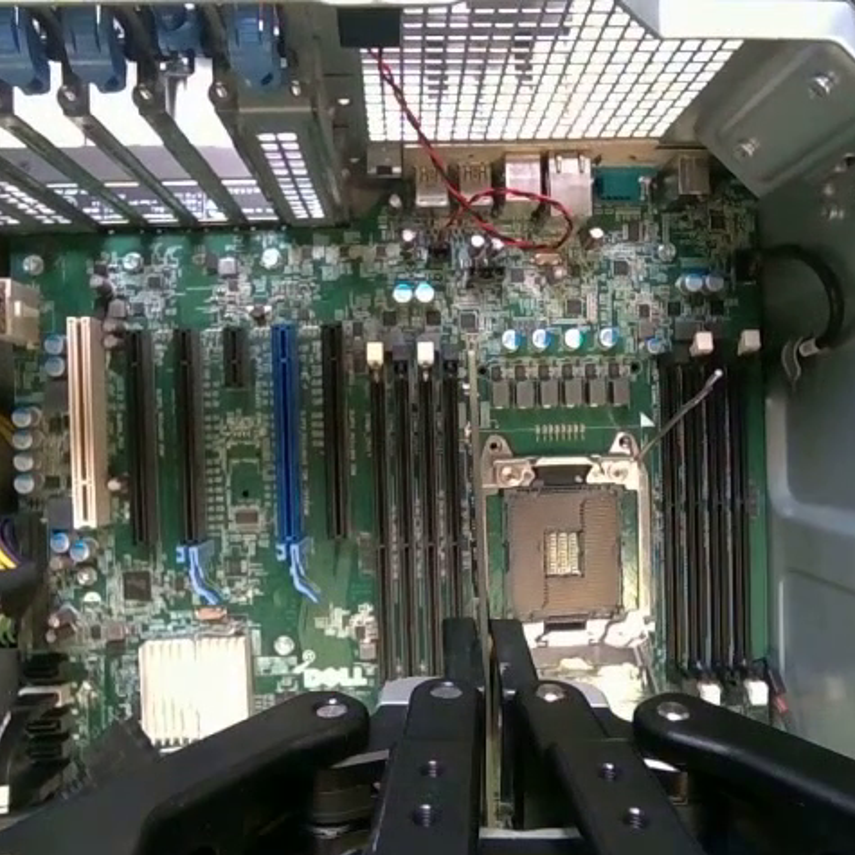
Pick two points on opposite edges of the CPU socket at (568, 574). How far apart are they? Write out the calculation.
Actual size ≈ 6.5 cm
Endpoints: (503, 576), (651, 572)
Size in the image = √((651 − 503)² + (576 − 572)²) = 148 px
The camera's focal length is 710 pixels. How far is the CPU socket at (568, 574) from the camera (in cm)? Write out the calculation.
Distance = focal length × actual size ÷ size in the image = 710 × 6.5 ÷ 148 = 31.2 cm
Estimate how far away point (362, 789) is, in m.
0.101
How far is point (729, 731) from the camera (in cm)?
9.8
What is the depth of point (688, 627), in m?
0.308
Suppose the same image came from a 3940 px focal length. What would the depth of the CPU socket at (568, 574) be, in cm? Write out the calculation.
Distance = focal length × actual size ÷ size in the image = 3940 × 6.5 ÷ 148 = 173.0 cm
